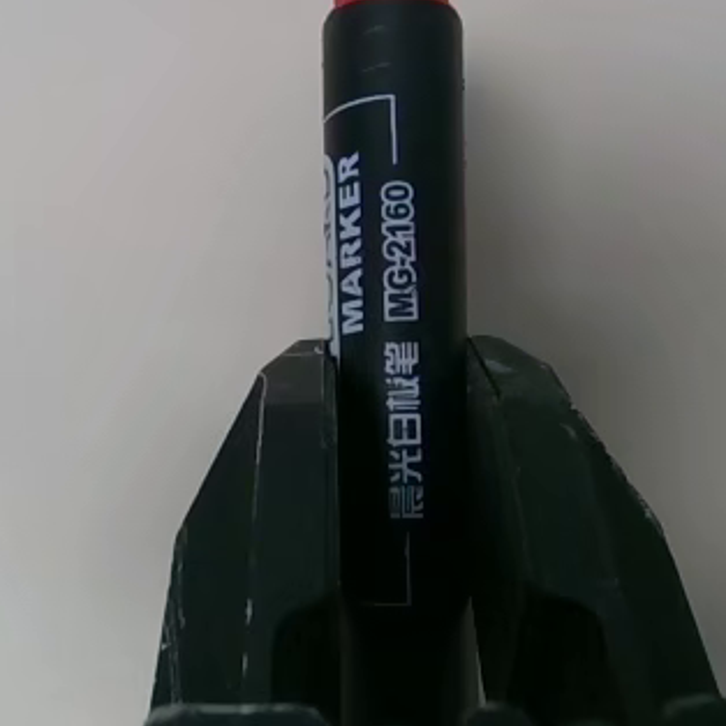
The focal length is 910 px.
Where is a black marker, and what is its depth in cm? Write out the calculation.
Position in the image: (391, 35)
Edges: (333, 357), (462, 355)
Size in pixels = sqrt((462 - 333)^2 + (357 - 355)^2) = 129 px
Physical size: about 1.6 cm
Distance from the camera = focal length * physical size / size in pixels = 910 * 1.6 / 129 = 11.3 cm
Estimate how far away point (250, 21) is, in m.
0.179
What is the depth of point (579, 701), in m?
0.080
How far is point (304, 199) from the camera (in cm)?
17.3
